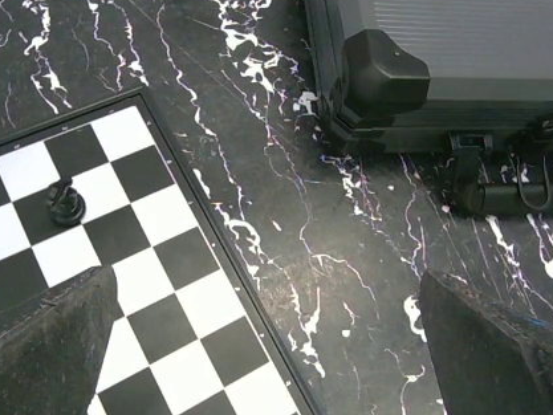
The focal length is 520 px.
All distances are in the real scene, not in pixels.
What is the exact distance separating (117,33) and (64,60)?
0.163 ft

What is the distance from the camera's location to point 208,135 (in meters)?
0.419

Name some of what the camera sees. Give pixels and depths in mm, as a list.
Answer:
- case [523, 15]: 385 mm

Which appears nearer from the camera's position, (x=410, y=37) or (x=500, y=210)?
(x=410, y=37)

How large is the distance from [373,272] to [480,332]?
296 millimetres

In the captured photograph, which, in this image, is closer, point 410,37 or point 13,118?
point 410,37

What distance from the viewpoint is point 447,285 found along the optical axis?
0.423ft

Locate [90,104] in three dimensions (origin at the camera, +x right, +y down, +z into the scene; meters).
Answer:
(-0.143, -0.080, 0.400)

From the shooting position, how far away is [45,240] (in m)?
0.347

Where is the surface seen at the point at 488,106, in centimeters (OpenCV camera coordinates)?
(15.0, -7.1, 36.8)

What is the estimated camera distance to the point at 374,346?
380mm

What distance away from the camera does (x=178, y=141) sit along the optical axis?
16.23 inches

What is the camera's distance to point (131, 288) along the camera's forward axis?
34.5 centimetres

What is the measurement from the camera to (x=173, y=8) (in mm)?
456

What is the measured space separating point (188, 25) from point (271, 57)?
76 mm

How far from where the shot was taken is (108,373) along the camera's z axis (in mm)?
324

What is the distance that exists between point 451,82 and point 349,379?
0.715 feet

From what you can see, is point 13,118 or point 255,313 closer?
point 255,313
